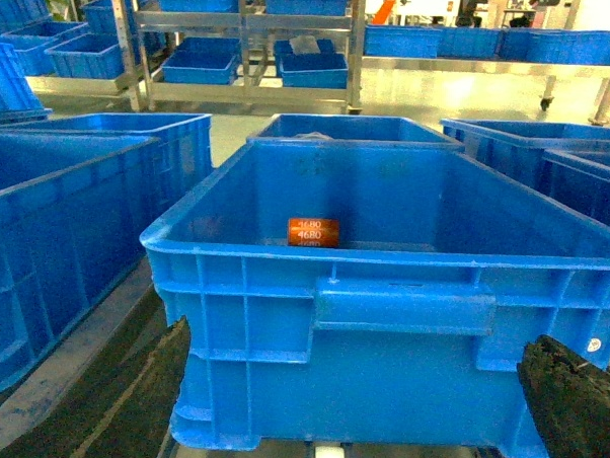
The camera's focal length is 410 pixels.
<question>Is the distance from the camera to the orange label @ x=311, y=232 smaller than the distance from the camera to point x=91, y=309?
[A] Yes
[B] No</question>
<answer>B</answer>
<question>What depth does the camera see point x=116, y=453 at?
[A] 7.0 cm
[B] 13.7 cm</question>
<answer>A</answer>
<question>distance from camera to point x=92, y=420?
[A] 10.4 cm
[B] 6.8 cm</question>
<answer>B</answer>
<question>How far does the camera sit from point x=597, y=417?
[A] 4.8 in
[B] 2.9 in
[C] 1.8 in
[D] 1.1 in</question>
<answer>B</answer>
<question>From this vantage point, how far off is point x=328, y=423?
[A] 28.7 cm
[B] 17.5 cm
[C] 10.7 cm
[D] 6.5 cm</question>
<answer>A</answer>
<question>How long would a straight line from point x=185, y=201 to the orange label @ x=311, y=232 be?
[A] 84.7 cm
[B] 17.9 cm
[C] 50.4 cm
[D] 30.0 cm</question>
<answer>D</answer>
